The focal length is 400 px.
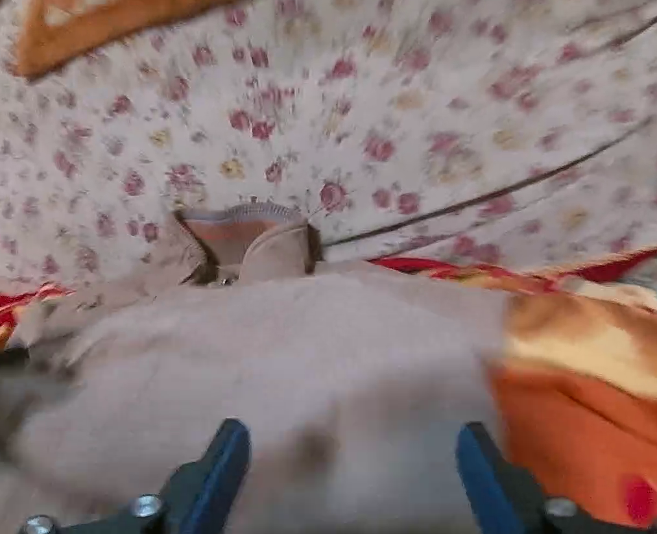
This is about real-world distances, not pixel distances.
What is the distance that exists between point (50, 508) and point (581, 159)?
48.3cm

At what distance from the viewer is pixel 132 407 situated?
7.39 inches

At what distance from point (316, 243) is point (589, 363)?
24.3 centimetres

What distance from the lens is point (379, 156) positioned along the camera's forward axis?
343 millimetres

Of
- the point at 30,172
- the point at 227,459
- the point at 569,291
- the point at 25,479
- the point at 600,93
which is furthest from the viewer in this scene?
the point at 30,172

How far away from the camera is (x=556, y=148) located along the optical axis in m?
0.314

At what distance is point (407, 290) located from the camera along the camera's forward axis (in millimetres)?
263

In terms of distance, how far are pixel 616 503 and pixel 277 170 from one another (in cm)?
35.5

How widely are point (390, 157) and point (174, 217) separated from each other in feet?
0.664

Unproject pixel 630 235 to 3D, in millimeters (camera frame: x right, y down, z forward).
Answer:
(296, -43, 310)

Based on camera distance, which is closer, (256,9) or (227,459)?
(227,459)

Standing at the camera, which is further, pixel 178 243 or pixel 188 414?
pixel 178 243

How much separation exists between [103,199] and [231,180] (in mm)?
160

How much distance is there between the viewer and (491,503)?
7.7 cm

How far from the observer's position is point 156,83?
38.3cm

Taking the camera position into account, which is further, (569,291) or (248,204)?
(248,204)

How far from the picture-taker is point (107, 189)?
389mm

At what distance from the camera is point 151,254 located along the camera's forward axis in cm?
38.2

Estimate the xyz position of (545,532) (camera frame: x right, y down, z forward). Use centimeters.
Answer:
(4.5, 5.4, 6.0)

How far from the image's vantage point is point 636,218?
0.306 m

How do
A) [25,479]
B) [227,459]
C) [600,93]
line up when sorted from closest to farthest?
[227,459], [25,479], [600,93]

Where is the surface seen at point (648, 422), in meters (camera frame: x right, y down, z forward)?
(0.179, 0.079, 0.155)

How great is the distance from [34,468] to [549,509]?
0.251m
